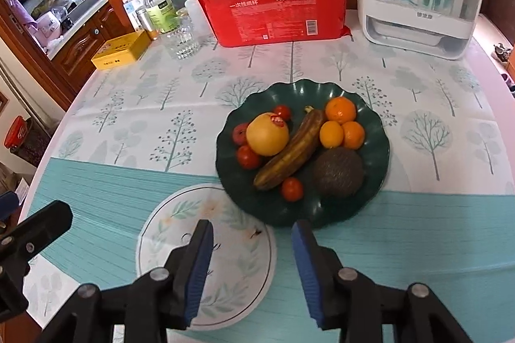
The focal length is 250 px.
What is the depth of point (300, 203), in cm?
30.9
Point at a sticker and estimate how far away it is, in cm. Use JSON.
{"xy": [278, 121], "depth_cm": 30.8}
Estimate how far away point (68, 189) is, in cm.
42.6
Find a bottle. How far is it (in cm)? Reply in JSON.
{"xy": [158, 6], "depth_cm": 53.6}
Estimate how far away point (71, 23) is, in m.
1.111
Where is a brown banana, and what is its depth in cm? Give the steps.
Position in the image: (292, 152)
Edge pixels: (262, 190), (324, 116)
Apparent size = √((324 − 262)² + (190 − 116)²) = 97 px
True size ≈ 13.2 cm
Distance = focal length × true size ÷ apparent size = 250 × 13.2 ÷ 97 = 34.0 cm
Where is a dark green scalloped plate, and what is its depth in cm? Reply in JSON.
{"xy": [377, 129], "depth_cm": 31.9}
